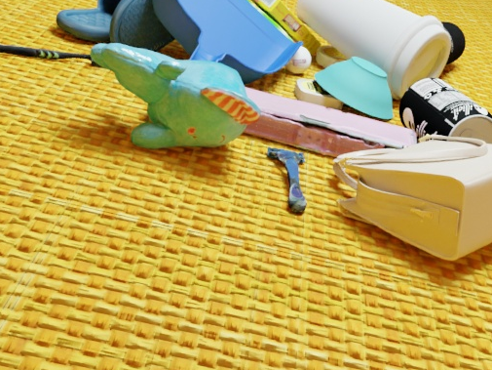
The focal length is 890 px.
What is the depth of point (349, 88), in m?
1.190
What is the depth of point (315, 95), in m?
1.200
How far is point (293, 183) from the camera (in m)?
0.921
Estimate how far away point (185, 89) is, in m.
0.876
